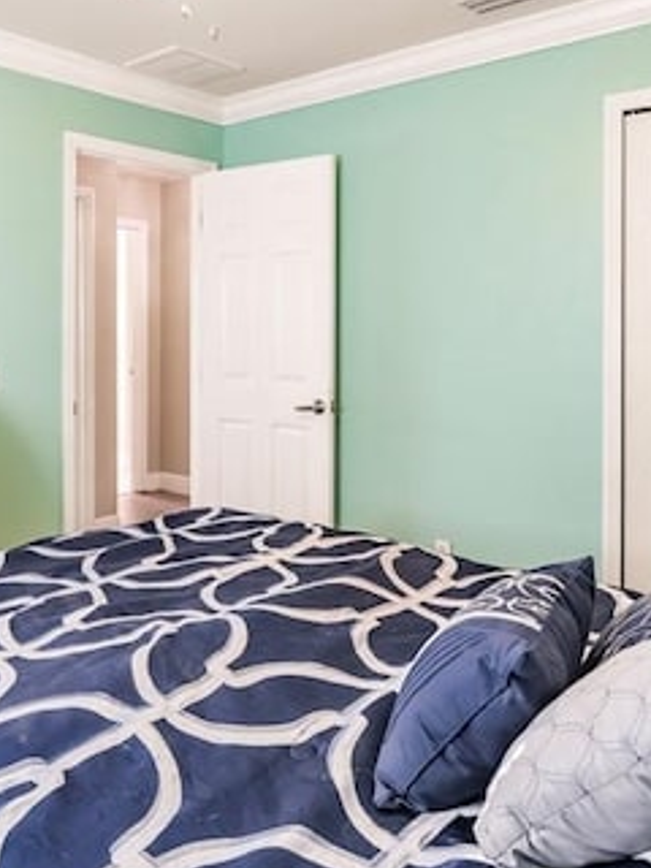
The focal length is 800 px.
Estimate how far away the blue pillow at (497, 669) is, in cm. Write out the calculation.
Opposite edges: (587, 557), (383, 810)
True size: about 42.2 cm
Size in pixels = sqrt((587 - 383)^2 + (810 - 557)^2) = 325 px
Distance from the camera = focal length * true size / size in pixels = 800 * 42.2 / 325 = 103.9 cm
